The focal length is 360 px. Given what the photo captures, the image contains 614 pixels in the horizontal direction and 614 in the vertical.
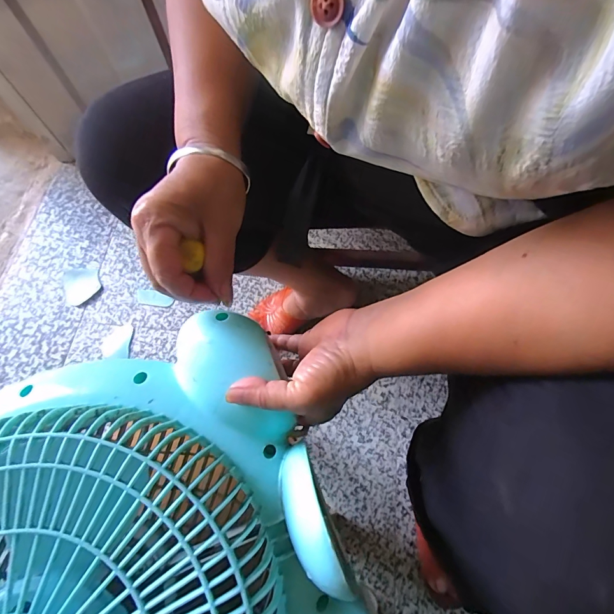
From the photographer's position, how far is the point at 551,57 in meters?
0.10

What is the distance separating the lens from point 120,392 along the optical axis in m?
0.27

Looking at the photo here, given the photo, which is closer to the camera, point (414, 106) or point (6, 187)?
point (414, 106)

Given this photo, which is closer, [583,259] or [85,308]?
[583,259]

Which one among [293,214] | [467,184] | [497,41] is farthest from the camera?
[293,214]

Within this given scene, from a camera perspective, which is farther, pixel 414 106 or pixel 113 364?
pixel 113 364

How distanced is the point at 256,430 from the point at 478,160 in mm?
227

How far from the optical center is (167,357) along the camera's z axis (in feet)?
2.12

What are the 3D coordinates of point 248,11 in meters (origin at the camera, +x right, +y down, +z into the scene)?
(-0.024, -0.123, 0.149)

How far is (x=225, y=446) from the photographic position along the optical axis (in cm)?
26.2

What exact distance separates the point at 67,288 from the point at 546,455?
2.644 feet

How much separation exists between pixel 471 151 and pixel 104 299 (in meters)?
0.73

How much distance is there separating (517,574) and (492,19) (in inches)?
8.87

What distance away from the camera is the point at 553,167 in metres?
0.12

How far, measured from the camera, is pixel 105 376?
27.7cm

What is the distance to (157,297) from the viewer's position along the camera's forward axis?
698 mm

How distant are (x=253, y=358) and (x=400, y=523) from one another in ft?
1.37

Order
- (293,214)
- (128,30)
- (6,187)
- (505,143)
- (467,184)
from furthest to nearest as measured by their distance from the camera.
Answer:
(6,187) > (128,30) > (293,214) > (467,184) > (505,143)

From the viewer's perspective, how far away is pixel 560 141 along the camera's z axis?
0.366 ft

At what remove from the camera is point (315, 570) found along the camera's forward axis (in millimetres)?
196

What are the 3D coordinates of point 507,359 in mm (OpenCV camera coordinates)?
(109, 29, 196)

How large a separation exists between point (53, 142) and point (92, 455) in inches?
34.11

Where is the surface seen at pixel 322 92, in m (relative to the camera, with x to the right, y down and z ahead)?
(0.007, -0.092, 0.154)
